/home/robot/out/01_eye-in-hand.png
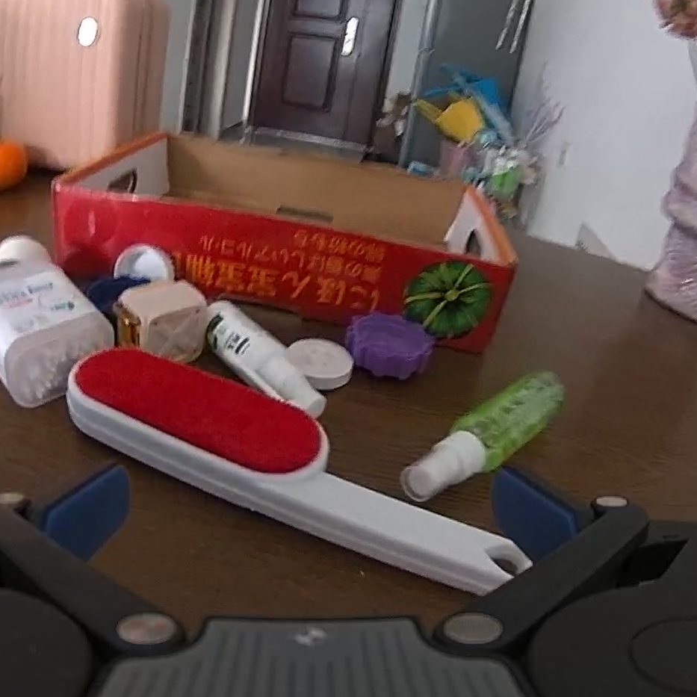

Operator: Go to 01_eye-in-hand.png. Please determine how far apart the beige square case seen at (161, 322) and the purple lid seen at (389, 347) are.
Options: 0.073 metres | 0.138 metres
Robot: 0.138 metres
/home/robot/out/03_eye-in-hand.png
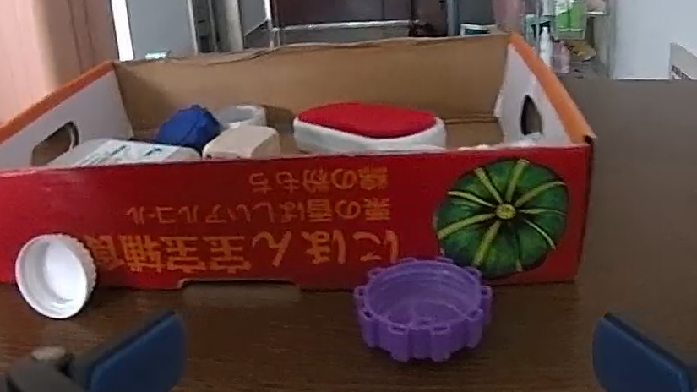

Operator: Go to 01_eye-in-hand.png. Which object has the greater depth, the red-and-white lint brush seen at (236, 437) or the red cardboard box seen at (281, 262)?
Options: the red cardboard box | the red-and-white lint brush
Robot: the red cardboard box
